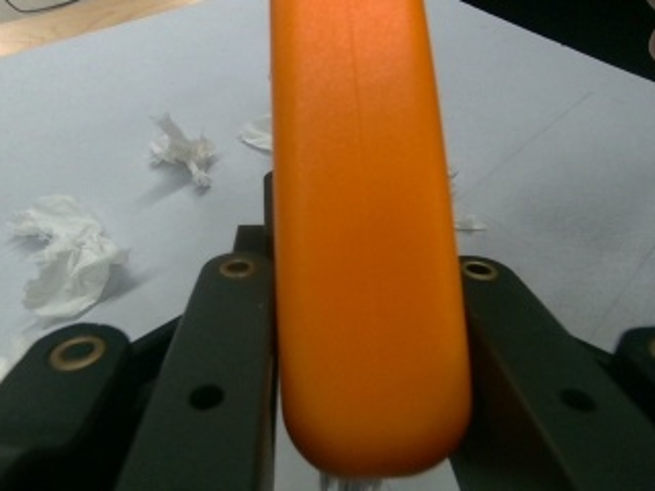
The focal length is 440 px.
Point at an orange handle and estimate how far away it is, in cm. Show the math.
Location: (373, 352)
Edge pixels: (275, 240), (453, 233)
Size in pixels = sqrt((453 - 275)**2 + (240 - 233)**2) = 178 px
Real size ~ 2.9 cm
Distance from the camera = focal length * real size / size in pixels = 440 * 2.9 / 178 = 7.2 cm
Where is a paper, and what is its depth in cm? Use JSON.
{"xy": [78, 256], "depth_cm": 19.8}
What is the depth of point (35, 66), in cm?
31.2
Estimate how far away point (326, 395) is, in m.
0.064
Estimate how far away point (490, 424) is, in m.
0.063
